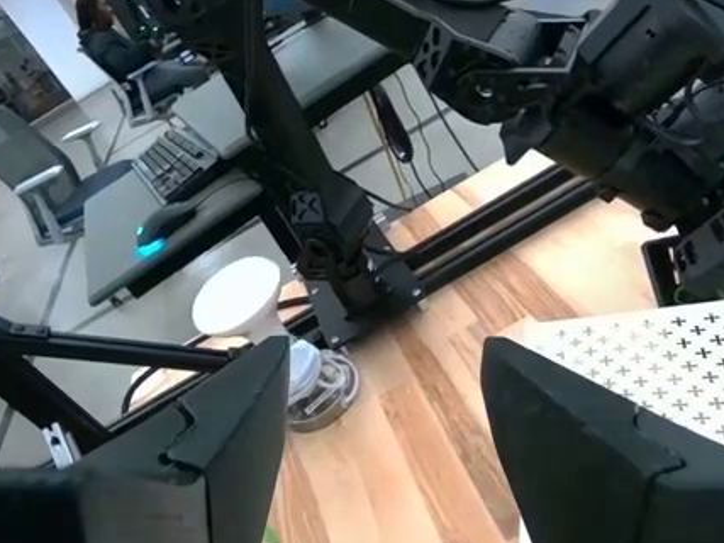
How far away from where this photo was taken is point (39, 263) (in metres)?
3.870

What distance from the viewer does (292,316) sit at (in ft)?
2.381

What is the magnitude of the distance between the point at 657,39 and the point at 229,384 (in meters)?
0.330

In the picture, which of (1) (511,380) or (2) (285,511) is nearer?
(1) (511,380)

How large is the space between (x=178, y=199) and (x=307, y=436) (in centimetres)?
64.0

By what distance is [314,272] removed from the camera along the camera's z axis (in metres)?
0.614

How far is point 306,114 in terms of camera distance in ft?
3.191

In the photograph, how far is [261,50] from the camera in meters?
0.461

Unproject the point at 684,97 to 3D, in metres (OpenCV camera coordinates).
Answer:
(0.210, -0.114, 0.367)

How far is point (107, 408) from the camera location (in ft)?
2.359

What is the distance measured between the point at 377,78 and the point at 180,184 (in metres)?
0.427

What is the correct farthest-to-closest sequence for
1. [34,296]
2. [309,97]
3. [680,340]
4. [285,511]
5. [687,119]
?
[34,296] → [309,97] → [285,511] → [687,119] → [680,340]

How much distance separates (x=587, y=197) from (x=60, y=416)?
651 mm

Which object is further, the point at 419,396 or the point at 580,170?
the point at 419,396

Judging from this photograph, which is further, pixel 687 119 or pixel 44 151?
pixel 44 151

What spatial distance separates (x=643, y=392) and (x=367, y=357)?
0.350 metres

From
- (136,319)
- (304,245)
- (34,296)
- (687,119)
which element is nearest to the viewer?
(687,119)

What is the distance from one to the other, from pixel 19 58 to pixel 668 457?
18.317ft

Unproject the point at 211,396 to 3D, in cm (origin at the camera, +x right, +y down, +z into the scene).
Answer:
(-2.2, 1.8, 7.7)

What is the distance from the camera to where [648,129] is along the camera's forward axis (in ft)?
1.196

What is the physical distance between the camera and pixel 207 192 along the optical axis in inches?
40.63

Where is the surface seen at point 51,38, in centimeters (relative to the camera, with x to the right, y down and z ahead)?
(-263.3, -197.7, 446.8)

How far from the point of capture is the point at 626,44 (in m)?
0.323
